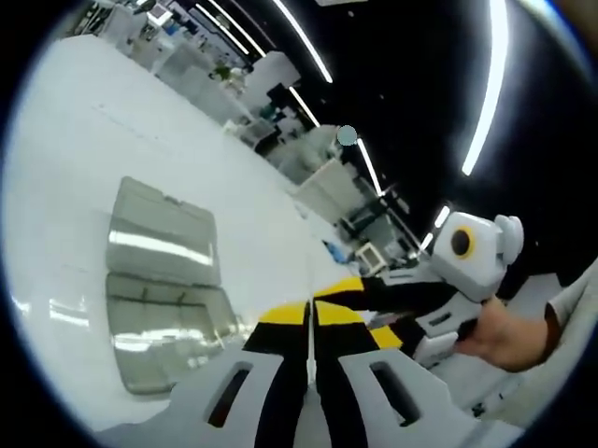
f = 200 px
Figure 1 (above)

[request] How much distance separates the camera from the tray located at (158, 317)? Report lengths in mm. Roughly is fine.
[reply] The camera is 164mm from the tray located at (158, 317).
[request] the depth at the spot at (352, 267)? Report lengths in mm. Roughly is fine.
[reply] Estimated at 1175mm.
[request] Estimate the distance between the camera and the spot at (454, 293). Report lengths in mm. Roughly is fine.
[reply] Depth: 130mm.
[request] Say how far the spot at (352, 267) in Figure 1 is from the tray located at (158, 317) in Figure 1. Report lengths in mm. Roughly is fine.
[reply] Looks like 1126mm.
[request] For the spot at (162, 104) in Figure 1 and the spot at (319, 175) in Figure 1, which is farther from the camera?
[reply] The spot at (319, 175) in Figure 1, by depth.
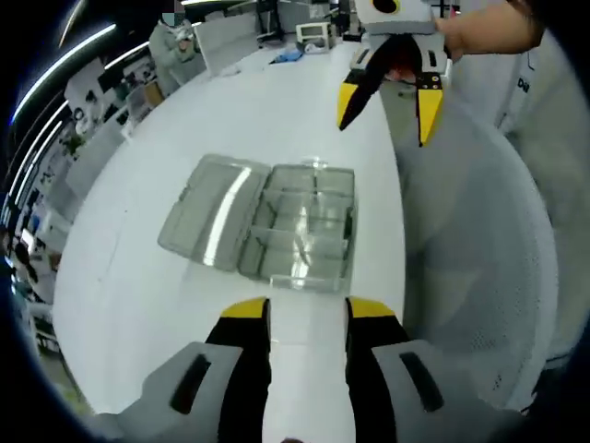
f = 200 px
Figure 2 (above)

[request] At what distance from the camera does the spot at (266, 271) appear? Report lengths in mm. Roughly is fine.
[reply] Close to 244mm.
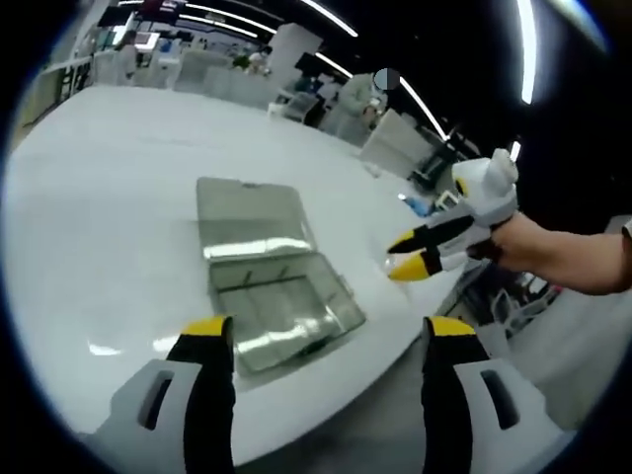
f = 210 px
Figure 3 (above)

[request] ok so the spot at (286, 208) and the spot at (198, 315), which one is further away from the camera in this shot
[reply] The spot at (286, 208) is the more distant one.
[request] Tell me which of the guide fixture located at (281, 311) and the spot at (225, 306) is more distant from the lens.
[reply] The guide fixture located at (281, 311) is the farther one.
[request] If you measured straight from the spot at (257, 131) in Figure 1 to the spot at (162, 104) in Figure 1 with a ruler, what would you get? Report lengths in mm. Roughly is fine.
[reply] Somewhere around 2394mm.
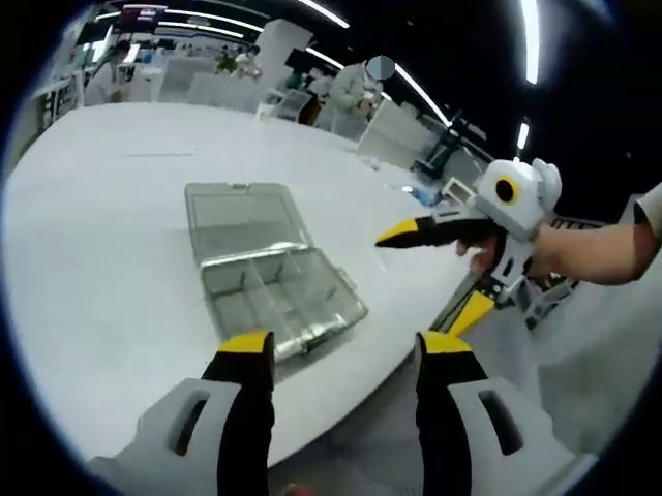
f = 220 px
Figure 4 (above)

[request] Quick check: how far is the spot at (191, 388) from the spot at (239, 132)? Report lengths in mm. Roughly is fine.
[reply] I get 810mm.
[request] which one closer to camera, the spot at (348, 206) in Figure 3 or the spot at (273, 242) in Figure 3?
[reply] the spot at (273, 242) in Figure 3
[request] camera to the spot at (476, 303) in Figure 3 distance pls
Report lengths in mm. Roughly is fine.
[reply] It's 2353mm away.
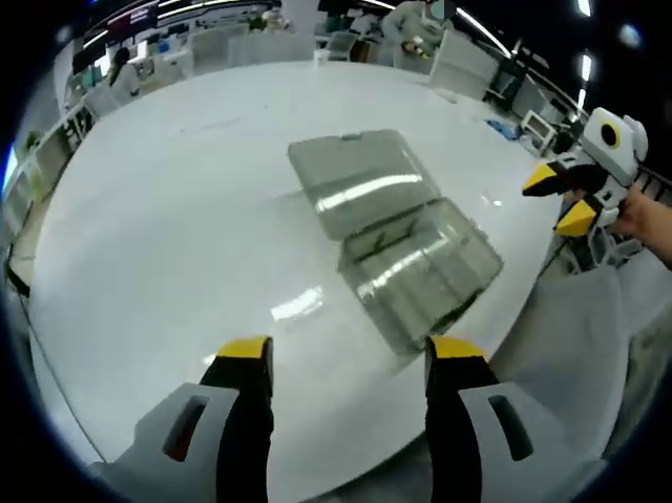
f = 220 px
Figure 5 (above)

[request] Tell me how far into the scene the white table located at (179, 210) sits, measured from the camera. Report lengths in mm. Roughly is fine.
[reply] Roughly 232mm.
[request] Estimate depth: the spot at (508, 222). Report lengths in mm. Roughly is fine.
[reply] I'd say 347mm.
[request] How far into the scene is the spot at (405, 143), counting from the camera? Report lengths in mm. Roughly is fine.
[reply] 287mm from the camera.
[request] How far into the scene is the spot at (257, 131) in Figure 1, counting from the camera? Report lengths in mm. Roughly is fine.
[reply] The depth is 2725mm.
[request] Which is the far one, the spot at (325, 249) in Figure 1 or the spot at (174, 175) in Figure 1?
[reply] The farther one is the spot at (325, 249) in Figure 1.
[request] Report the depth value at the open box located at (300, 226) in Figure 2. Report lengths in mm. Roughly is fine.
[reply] It's about 275mm away.
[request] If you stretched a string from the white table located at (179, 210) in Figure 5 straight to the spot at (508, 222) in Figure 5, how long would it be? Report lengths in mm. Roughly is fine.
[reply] Roughly 548mm in a straight line.
